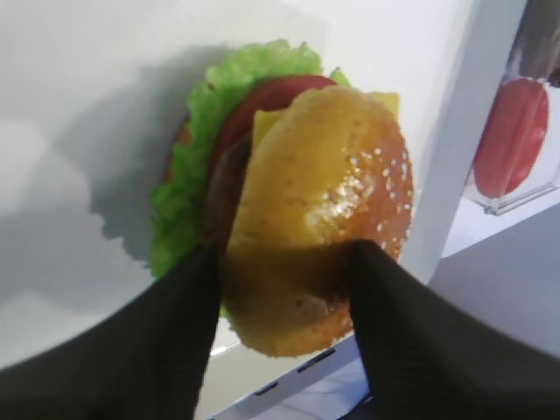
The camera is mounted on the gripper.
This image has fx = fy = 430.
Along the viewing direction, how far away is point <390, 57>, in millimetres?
227 mm
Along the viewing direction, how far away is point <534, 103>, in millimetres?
261 mm
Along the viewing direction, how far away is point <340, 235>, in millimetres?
119 mm
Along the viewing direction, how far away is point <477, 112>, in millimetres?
284 mm
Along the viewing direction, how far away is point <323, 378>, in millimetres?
564 mm
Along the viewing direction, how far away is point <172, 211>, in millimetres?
144 mm
